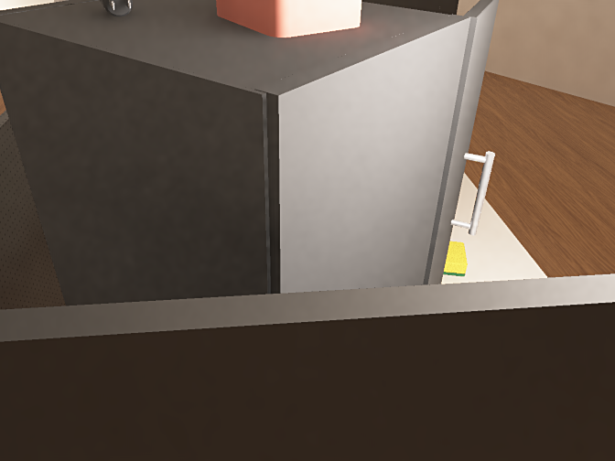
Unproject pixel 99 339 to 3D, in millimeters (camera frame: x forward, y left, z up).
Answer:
(220, 87, -46)

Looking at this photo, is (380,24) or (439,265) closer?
(380,24)

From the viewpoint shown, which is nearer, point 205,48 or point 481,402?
point 481,402

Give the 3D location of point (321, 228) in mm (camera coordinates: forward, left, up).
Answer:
(381, -10, 2)

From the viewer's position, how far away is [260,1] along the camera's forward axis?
39.8 centimetres

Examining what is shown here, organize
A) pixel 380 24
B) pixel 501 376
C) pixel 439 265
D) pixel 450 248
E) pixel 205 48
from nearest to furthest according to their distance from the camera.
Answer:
1. pixel 501 376
2. pixel 205 48
3. pixel 380 24
4. pixel 439 265
5. pixel 450 248

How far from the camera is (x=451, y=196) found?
2.132 feet

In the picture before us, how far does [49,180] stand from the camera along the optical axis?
49.4cm

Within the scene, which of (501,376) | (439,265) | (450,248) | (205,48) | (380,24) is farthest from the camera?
(450,248)

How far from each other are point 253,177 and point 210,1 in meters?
0.281

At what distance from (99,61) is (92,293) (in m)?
0.271

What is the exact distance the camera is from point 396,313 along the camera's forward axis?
0.765 ft

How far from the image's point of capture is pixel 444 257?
2.499 ft

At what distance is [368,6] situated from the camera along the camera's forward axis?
51.2 cm

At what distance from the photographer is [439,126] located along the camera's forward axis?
50.9cm

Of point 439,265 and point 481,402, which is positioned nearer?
point 481,402

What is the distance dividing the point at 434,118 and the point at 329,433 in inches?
12.61

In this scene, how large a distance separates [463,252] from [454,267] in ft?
0.134

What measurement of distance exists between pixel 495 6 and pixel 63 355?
0.566m

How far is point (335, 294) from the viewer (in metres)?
0.244

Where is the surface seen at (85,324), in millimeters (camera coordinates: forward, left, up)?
(224, 94, -40)

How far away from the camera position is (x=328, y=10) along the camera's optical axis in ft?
1.349

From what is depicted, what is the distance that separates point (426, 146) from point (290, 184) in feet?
0.706
